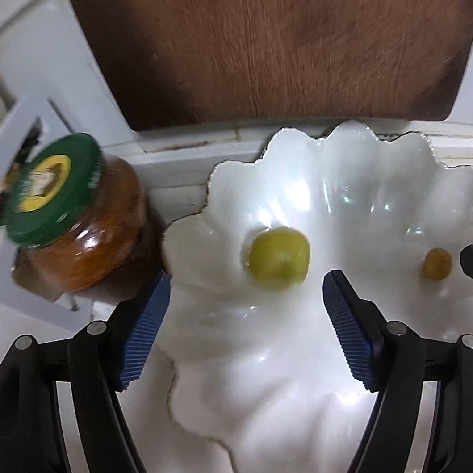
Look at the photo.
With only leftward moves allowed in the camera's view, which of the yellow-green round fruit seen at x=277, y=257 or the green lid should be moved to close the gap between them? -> the yellow-green round fruit
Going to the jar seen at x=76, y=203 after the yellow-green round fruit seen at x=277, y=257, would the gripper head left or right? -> left
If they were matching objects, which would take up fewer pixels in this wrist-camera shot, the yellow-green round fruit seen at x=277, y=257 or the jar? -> the yellow-green round fruit
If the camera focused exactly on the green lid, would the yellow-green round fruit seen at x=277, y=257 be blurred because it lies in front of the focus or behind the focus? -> behind the focus
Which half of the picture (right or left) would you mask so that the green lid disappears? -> left
